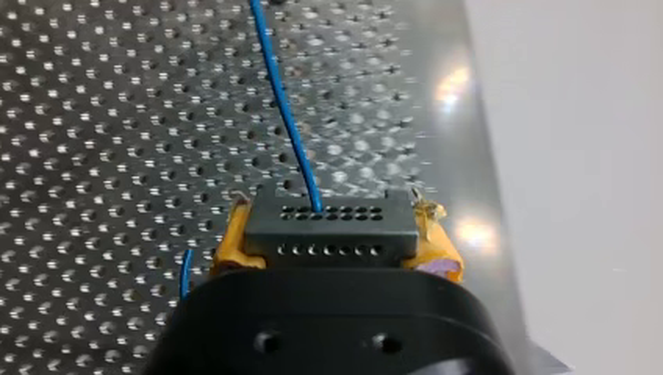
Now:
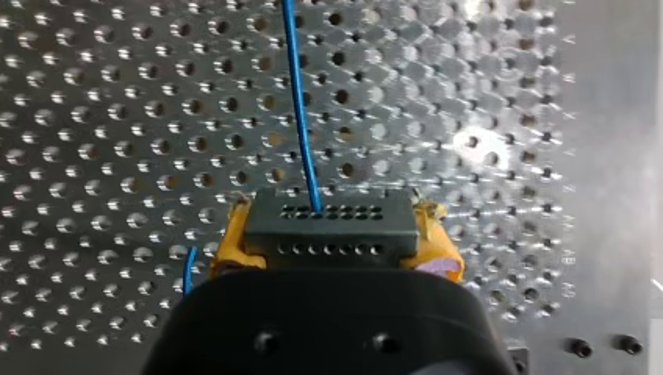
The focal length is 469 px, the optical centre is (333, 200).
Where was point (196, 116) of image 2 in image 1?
[151, 241]
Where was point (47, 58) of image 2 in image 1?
[38, 208]
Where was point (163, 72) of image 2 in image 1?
[126, 211]
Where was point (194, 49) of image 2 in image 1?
[149, 192]
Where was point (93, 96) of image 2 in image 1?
[72, 233]
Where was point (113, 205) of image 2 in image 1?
[86, 317]
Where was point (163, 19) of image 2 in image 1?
[126, 173]
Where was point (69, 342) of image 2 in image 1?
out of view
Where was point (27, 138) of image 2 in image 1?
[21, 269]
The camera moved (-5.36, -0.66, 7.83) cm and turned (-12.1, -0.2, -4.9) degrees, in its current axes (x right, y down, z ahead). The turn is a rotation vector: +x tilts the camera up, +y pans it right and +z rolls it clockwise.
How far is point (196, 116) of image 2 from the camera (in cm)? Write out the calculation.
In image 1: (151, 241)
Lens distortion: small
Without the rotation = (151, 241) rotated by (12.1, 0.2, 4.9) degrees = (153, 126)
Disparity in x = 153 - 196 = -43 px
Pixels from centre = 153 - 333 = -180 px
Depth = (focal length × move right - pixels from centre × move ahead) / disparity = (469 × (-5.36) - (-180) × 7.83) / (-43) = (-2513.84 - (-1409.4)) / (-43) = -1104.44 / (-43) = 25.7 cm
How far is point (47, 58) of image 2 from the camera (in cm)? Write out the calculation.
In image 1: (38, 208)
Lens distortion: small
Without the rotation = (38, 208) rotated by (12.1, 0.2, 4.9) degrees = (38, 82)
Disparity in y = 82 - 58 = 24 px
Pixels from centre = 82 - 200 = -118 px
Depth = (focal length × move down - pixels from centre × move ahead) / disparity = (469 × (-0.66) - (-118) × 7.83) / 24 = (-309.54 - (-923.94)) / 24 = 614.4 / 24 = 25.6 cm
